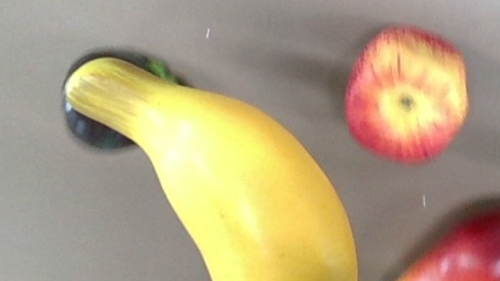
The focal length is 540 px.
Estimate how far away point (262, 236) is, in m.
0.126
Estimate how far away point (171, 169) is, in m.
0.134
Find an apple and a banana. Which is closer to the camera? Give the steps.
Apple: pixel (405, 93), depth ~ 27.0 cm
Banana: pixel (261, 211), depth ~ 12.7 cm
Compare the depths: 12.7 < 27.0
Answer: banana
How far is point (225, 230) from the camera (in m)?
0.128
